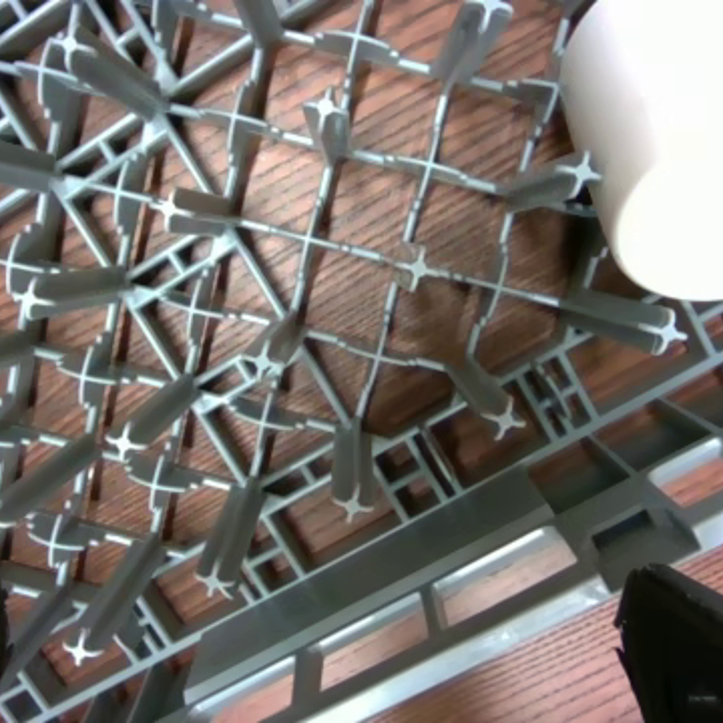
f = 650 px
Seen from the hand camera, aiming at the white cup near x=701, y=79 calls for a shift up.
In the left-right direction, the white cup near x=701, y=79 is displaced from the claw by 99 millimetres right.
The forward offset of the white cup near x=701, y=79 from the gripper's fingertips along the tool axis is 109 millimetres.
